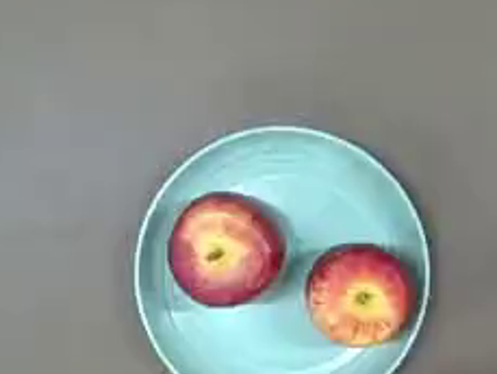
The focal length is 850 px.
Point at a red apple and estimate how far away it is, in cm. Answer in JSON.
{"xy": [226, 248], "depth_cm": 52.5}
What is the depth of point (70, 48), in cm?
58.7
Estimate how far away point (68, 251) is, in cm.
60.1
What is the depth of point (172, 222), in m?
0.580
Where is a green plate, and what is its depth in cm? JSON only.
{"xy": [257, 357], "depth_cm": 59.3}
